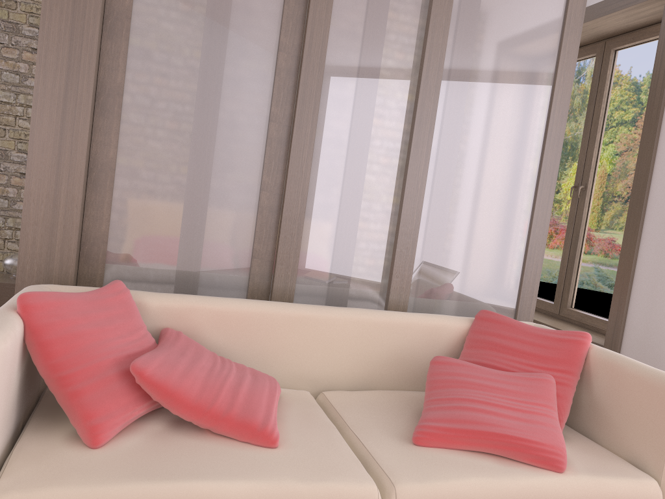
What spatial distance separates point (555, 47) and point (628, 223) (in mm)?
1500

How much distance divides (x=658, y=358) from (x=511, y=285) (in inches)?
50.7

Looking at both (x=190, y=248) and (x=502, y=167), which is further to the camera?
(x=502, y=167)

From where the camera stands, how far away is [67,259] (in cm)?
222

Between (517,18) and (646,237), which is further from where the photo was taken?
(646,237)

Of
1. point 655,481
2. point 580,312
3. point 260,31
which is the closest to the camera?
point 655,481

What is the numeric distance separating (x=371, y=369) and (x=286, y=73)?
131 cm

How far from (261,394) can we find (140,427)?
0.38 metres

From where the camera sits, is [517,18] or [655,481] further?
[517,18]

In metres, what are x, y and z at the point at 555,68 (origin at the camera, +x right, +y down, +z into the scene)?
(1.08, -0.87, 2.78)

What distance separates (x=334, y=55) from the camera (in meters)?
2.51

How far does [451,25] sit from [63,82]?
165cm

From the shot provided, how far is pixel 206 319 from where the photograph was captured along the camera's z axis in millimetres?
2173

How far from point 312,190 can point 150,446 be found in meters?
1.31

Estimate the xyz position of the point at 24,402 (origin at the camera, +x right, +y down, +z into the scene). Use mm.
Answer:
(-936, 464, 1749)

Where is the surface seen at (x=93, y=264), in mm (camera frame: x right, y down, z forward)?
(-978, 60, 2353)

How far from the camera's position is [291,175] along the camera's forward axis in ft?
8.22

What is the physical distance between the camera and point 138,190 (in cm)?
238

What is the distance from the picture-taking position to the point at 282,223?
252 centimetres

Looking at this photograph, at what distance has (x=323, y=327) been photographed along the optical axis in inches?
91.1

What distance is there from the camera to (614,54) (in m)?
4.49

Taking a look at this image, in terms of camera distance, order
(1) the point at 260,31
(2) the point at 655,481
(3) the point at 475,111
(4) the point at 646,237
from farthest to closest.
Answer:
(4) the point at 646,237 → (3) the point at 475,111 → (1) the point at 260,31 → (2) the point at 655,481

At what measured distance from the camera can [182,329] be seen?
2.15 m
